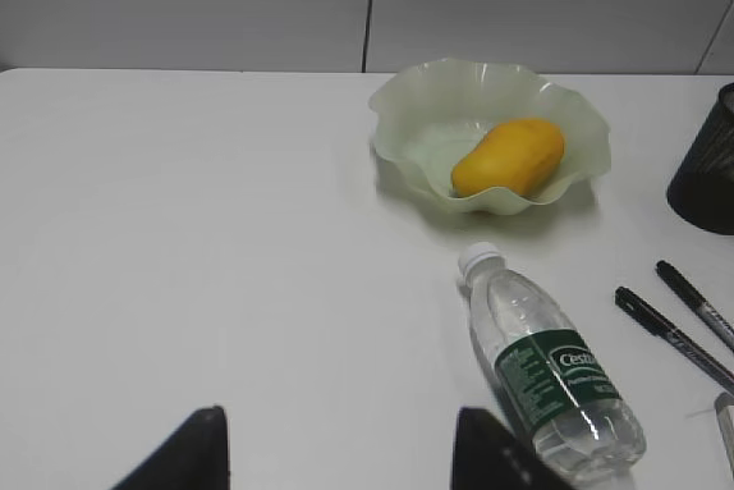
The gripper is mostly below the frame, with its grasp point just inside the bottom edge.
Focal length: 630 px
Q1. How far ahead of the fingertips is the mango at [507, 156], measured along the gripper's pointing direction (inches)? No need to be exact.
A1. 17 in

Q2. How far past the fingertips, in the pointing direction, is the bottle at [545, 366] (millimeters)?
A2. 234 mm

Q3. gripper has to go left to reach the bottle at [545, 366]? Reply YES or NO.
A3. NO

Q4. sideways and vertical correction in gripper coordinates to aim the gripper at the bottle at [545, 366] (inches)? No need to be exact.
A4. 5 in to the right / 4 in down

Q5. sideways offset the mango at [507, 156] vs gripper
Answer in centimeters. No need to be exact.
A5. 14 cm to the right

